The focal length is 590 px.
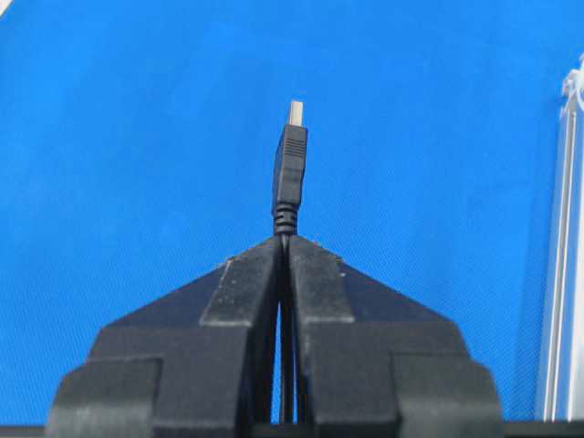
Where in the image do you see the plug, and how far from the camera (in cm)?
[290, 174], 14.7 cm

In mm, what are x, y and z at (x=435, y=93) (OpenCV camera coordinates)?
(78, -71, 315)

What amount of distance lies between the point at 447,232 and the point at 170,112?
0.148m

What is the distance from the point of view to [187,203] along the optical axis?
0.276 meters

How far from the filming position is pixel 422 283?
26.4cm

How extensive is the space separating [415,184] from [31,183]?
0.595 feet

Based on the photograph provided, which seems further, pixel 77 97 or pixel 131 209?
pixel 77 97

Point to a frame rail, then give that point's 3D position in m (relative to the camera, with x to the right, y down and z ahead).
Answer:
(558, 275), at (0.120, 0.021, 0.262)

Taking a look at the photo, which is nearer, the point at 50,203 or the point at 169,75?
the point at 50,203

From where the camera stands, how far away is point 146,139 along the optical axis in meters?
0.290

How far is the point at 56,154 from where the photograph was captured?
0.283 m

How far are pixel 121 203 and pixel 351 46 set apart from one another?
0.500 ft

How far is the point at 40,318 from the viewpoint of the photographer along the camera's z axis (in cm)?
24.6

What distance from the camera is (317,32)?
33.0 centimetres

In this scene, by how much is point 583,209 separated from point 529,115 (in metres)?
0.070

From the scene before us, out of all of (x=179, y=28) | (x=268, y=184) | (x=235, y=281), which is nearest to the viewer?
(x=235, y=281)

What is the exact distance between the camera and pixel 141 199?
0.275 m

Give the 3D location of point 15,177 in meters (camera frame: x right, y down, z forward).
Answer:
(-0.127, -0.023, 0.276)

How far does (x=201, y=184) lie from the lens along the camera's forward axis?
0.280 metres
